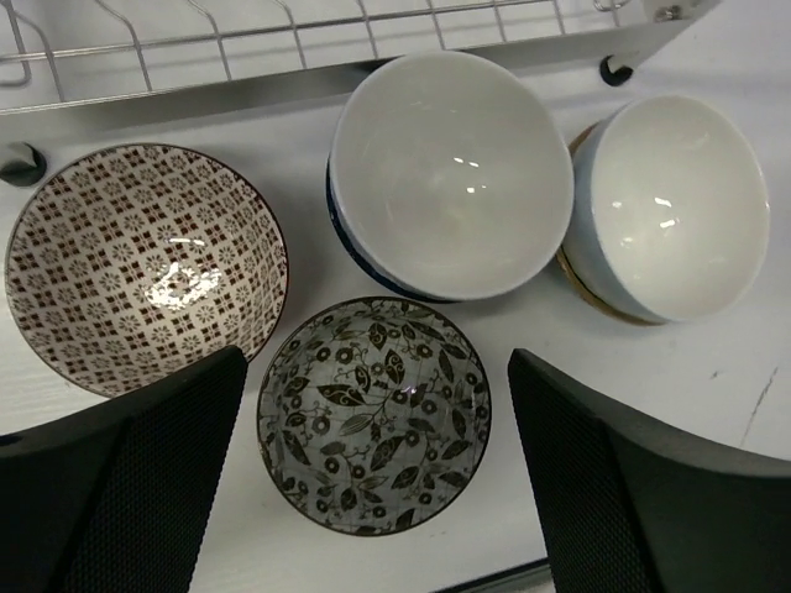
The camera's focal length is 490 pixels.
Camera view: the white bowl located at <451, 176> left or right of the gripper?
[A] right [B] left
[A] right
Estimate how much forward motion is left before the fingertips draw level with the dark leaf-patterned bowl located at <375, 402>.
[A] 1.4 in [B] 2.2 in
[B] 2.2 in
Measured only along the gripper's pointing direction, how far away from the fingertips is the white bowl located at <451, 176>?
[A] 10.7 in [B] 19.9 in [C] 36.9 in [D] 5.8 in
[D] 5.8 in
